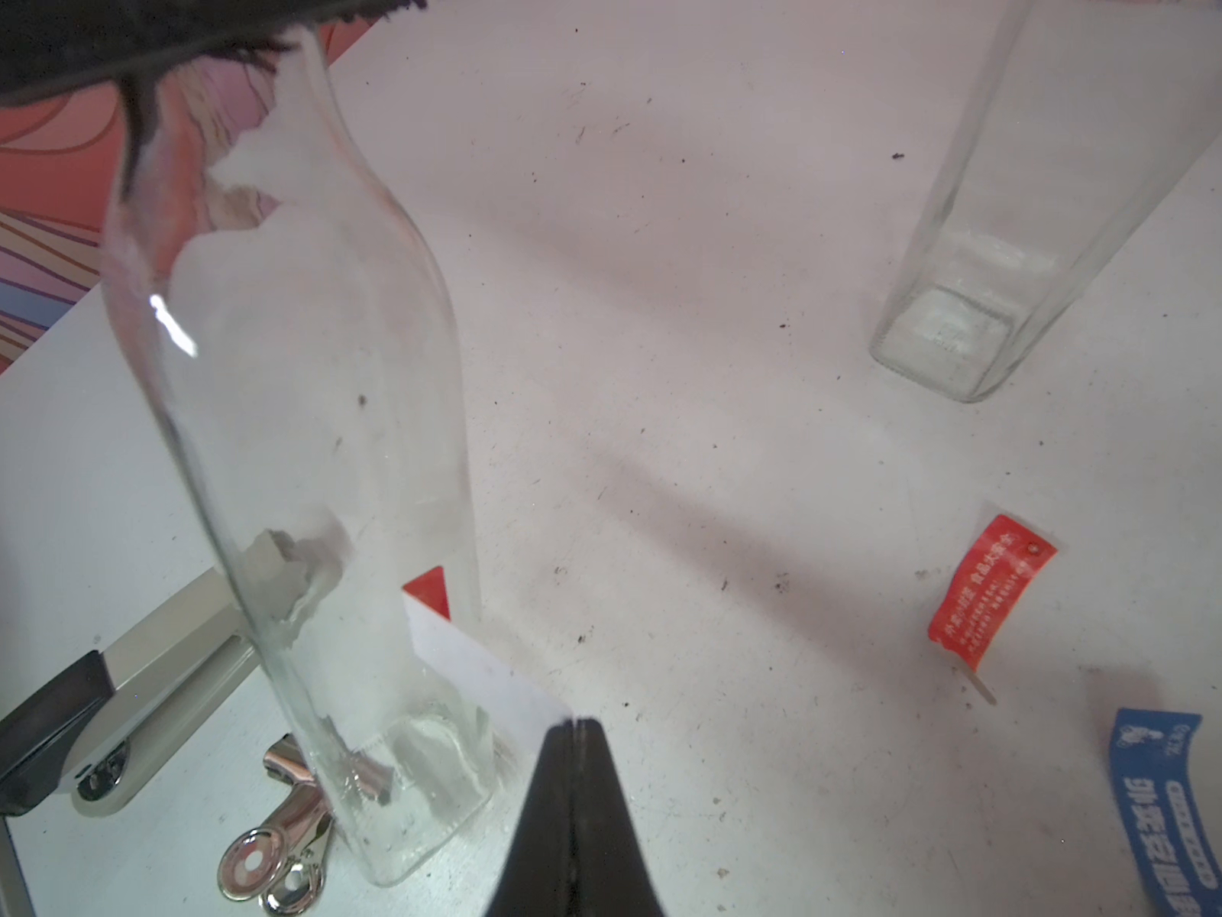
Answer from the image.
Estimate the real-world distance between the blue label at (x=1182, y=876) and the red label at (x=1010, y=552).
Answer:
3.8 in
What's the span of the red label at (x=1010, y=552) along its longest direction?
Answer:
2.1 in
